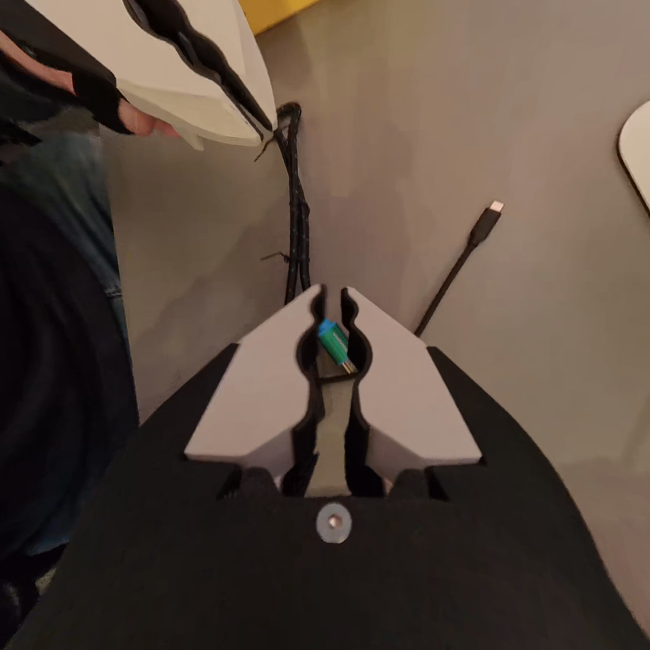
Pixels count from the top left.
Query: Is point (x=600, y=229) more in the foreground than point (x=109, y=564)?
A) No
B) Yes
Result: A
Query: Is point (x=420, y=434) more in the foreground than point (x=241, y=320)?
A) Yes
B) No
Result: A
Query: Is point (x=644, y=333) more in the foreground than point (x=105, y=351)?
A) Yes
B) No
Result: A
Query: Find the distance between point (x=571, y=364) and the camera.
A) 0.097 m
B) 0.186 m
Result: B
